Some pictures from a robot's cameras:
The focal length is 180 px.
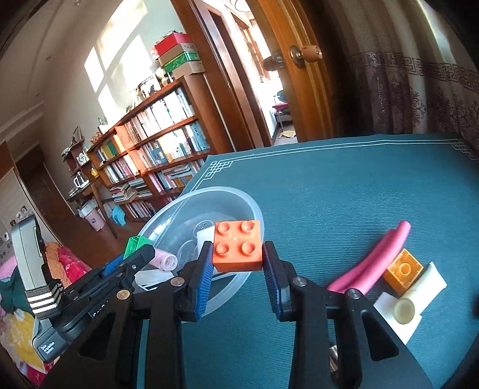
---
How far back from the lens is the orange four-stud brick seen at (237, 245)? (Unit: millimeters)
111
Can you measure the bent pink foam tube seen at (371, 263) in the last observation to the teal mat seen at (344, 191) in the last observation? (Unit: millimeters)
138
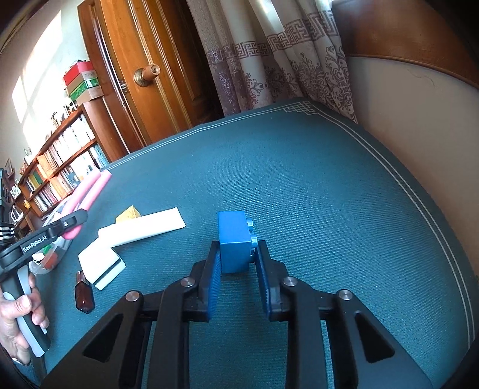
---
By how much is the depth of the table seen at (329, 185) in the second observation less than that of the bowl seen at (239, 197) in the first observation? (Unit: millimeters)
89
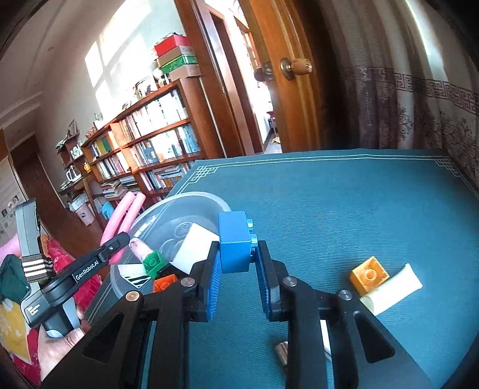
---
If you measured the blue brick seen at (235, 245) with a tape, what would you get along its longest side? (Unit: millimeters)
42
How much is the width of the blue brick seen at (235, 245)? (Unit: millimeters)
19
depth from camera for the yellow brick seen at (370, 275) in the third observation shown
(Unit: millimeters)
137
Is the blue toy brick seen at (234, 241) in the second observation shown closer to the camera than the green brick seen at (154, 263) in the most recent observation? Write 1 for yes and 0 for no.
1
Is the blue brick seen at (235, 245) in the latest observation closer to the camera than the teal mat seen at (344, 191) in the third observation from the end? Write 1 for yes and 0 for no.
1
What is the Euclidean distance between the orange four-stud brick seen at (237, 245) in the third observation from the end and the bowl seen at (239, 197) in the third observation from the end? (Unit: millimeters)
154
